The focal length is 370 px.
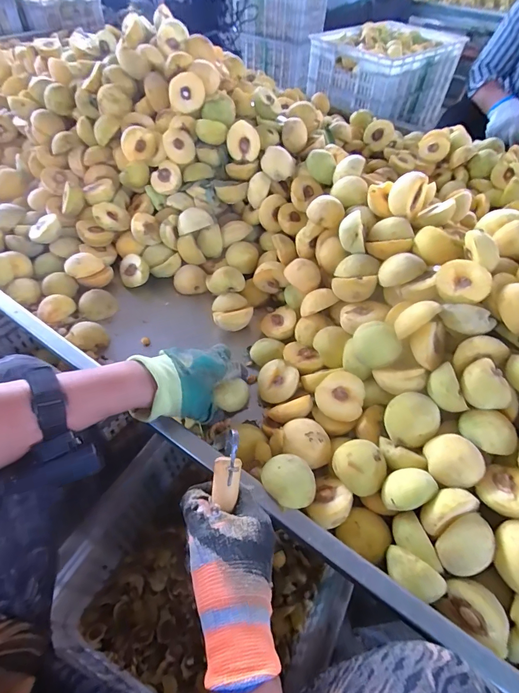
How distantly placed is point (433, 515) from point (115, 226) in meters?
0.65

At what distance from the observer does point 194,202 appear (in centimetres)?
67.5

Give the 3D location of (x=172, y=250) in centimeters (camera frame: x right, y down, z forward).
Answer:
(-15.8, -17.4, 66.9)

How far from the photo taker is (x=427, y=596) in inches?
13.57

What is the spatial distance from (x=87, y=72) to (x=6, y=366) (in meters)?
0.65

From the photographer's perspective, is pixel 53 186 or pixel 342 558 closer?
pixel 342 558

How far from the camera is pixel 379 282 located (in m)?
0.51

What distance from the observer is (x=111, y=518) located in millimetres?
547

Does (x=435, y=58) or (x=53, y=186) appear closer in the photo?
(x=53, y=186)

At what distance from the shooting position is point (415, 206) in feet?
1.82

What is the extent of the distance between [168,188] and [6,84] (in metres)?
0.70

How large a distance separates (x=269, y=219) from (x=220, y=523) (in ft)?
1.71

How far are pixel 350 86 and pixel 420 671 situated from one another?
1.52 metres

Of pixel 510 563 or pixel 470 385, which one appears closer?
pixel 510 563

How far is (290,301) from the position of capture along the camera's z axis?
0.60 m

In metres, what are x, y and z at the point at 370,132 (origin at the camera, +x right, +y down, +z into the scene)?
(0.265, -0.511, 0.878)

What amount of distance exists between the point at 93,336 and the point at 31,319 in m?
0.08

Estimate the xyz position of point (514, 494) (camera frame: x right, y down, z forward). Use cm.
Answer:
(25.4, 14.7, 36.5)

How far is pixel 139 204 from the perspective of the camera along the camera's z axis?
692 mm

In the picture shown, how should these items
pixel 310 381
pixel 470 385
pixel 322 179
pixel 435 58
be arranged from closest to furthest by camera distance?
pixel 470 385
pixel 310 381
pixel 322 179
pixel 435 58

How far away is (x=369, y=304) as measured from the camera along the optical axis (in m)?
0.52

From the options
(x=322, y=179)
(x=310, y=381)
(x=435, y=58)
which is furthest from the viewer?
(x=435, y=58)

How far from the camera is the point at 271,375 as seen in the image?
0.52 m
